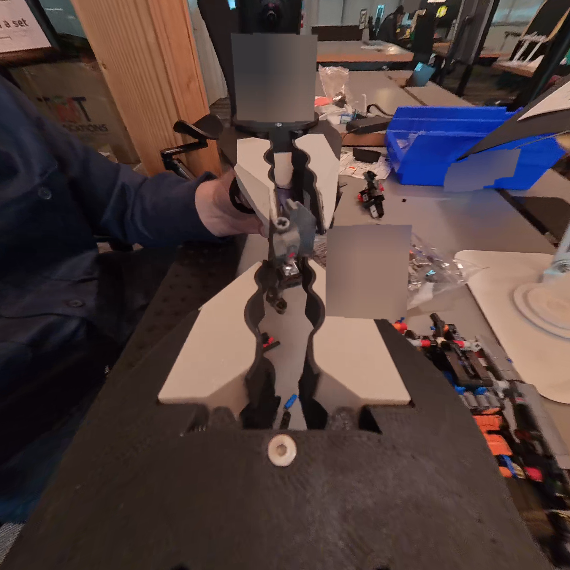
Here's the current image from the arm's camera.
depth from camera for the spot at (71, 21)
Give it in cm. Its depth is about 213cm.
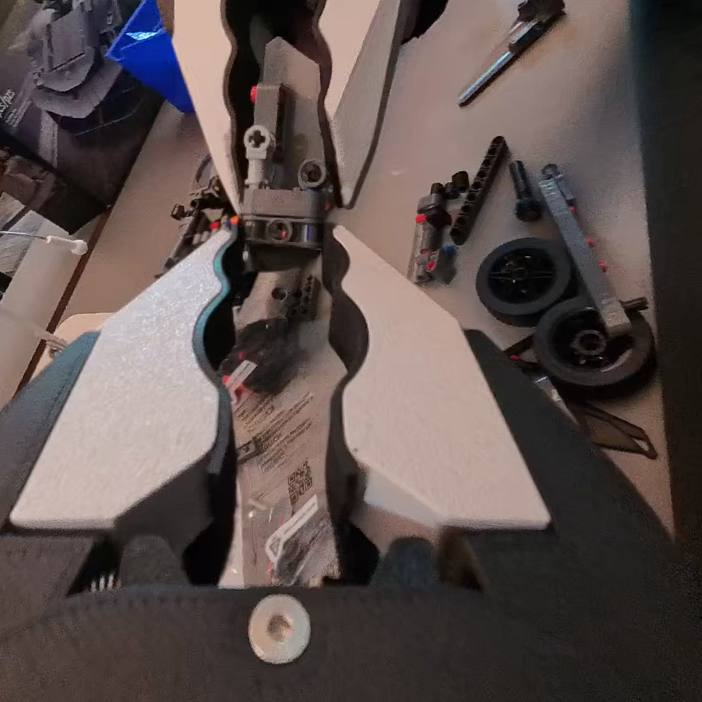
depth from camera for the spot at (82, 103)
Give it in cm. Its depth is about 49cm.
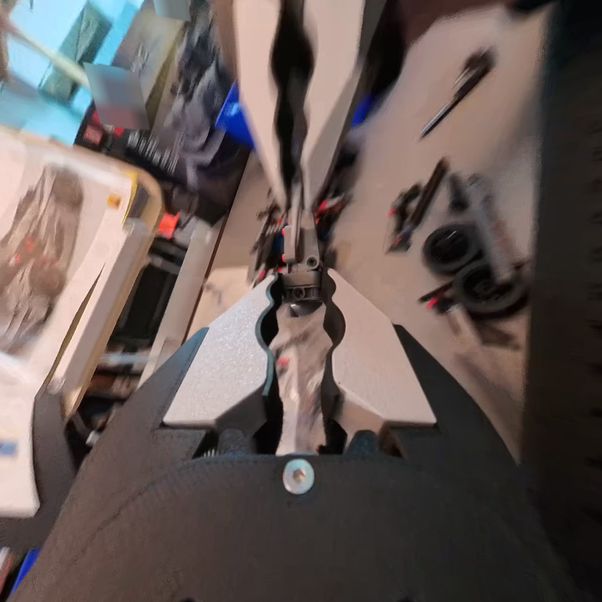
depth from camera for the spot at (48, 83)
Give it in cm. Its depth is about 480cm.
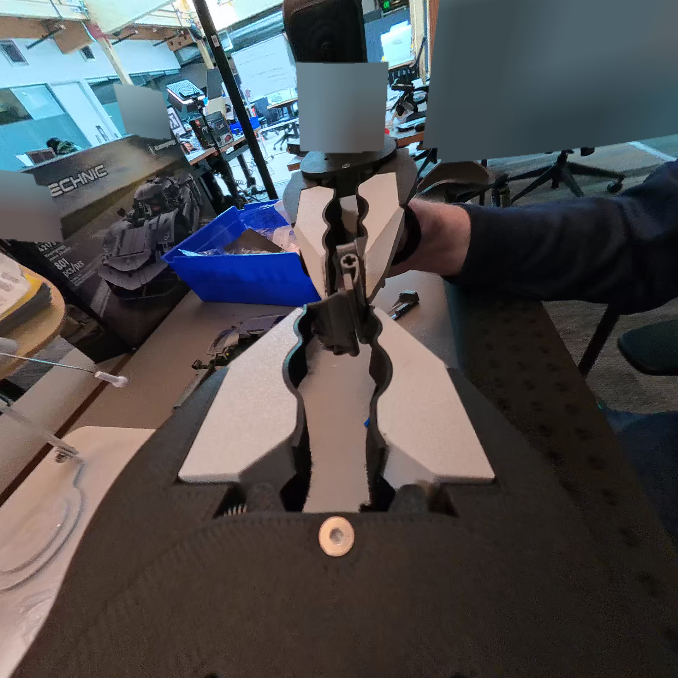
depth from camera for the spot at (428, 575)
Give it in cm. Its depth is about 4cm.
